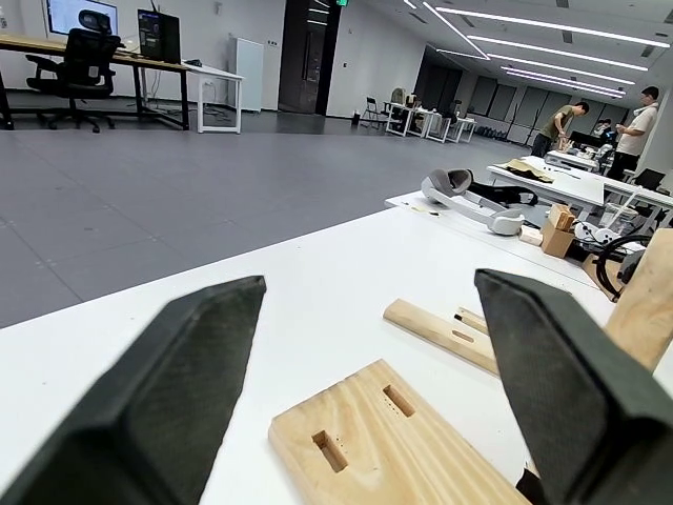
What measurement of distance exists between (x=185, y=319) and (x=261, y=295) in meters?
0.036

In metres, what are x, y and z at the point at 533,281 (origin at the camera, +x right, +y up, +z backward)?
(0.043, -0.003, -0.076)

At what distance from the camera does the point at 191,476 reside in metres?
0.061

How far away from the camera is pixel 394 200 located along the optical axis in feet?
3.331

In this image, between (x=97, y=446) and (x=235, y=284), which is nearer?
(x=97, y=446)

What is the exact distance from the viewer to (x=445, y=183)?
986mm

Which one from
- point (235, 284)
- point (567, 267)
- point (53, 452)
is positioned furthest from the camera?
point (567, 267)

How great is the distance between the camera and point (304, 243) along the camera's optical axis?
0.591m

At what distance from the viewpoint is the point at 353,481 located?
0.231 m

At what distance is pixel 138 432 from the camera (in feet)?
0.159

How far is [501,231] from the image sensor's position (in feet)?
3.019

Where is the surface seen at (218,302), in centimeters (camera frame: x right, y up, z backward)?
(-3.1, -0.8, -7.3)

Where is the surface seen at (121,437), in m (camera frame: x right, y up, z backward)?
(-0.034, -0.024, -0.046)

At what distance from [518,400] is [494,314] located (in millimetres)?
22

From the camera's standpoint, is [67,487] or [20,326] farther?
[20,326]

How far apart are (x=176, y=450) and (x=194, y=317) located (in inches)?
0.95

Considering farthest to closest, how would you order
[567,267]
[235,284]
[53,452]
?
[567,267] > [235,284] > [53,452]

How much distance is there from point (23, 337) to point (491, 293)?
428 millimetres

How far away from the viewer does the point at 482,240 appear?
89.4cm

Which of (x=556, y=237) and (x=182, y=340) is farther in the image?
(x=556, y=237)

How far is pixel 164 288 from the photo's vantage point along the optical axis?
401 mm

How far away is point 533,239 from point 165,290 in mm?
921

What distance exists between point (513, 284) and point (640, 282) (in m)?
0.269
